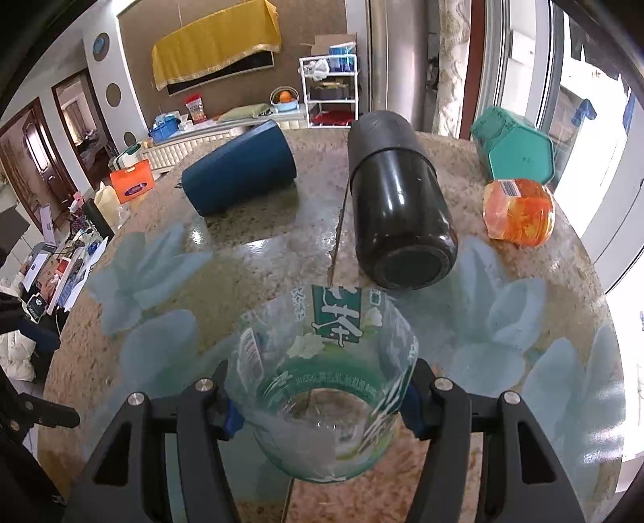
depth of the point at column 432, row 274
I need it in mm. It's about 147 mm away.
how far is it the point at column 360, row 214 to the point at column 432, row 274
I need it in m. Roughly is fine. Best guess: 0.06 m.
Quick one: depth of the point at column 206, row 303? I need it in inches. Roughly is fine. The point at column 206, row 303 sits about 7 in away.
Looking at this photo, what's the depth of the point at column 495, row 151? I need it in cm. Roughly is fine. 21 cm.
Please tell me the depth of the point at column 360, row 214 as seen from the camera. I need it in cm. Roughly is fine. Looks like 16 cm.
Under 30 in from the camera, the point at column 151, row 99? no
